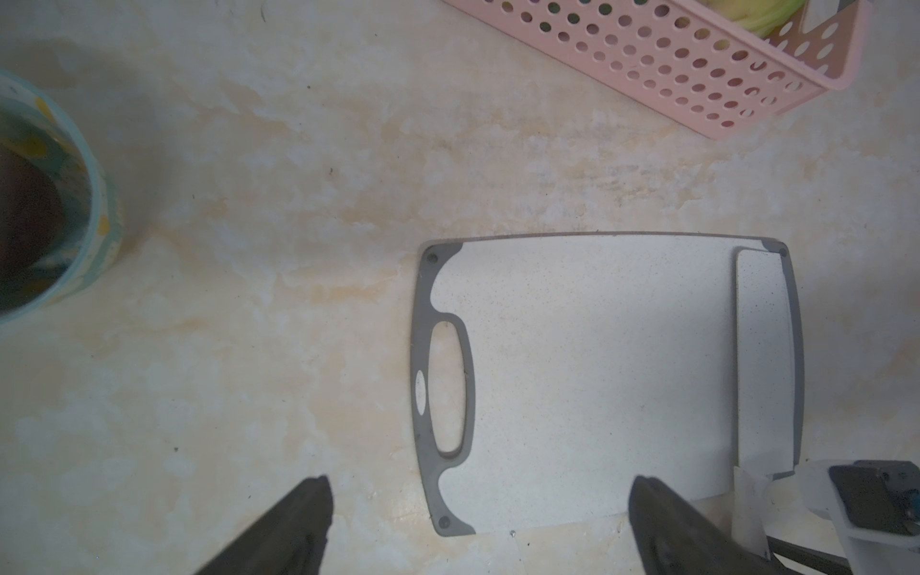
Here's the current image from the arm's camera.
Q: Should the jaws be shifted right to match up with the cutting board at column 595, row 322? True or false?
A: True
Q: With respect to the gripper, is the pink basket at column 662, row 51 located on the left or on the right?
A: Should be right.
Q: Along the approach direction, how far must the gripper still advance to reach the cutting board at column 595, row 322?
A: Estimated 0.154 m.
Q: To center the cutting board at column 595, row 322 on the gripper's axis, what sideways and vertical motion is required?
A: Move 0.102 m to the right and 0.044 m down.
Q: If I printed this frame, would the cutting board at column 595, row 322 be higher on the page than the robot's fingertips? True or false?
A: True.
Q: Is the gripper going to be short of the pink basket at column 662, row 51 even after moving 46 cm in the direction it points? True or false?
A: False
